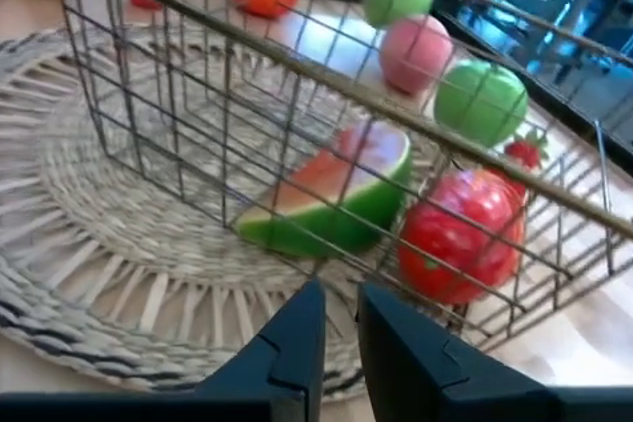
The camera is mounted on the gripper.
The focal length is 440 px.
Horizontally in the image, is the watermelon slice on the left or the right of the green apple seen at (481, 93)?
Answer: left
Answer down or up: on screen, which way is the watermelon slice from the green apple?
Answer: down
Does the watermelon slice have a width below 9 centimetres? Answer yes or no.
Answer: yes
